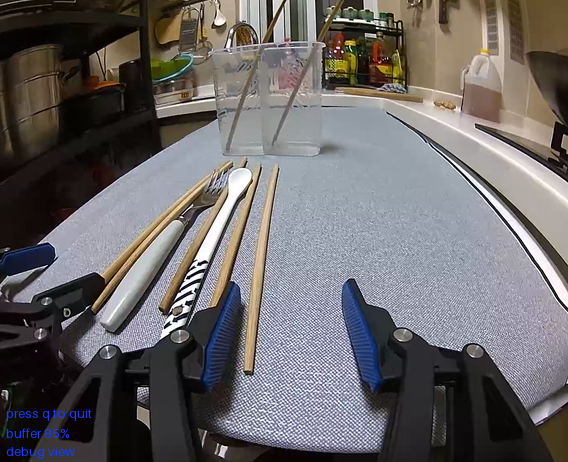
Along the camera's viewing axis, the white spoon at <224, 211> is 0.20 m out.
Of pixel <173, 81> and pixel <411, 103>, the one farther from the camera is pixel <173, 81>.
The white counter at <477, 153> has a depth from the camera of 0.23 m.
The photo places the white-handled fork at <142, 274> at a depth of 0.13 m.
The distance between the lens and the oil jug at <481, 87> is 0.51 m.
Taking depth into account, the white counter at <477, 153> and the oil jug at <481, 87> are 0.60 m apart.
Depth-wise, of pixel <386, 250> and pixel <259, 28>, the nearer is pixel <386, 250>.
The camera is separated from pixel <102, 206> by 0.24 m.
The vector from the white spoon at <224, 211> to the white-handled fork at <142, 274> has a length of 0.08 m.
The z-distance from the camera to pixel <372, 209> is 0.20 m.
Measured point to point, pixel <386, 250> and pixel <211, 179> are 0.19 m apart.
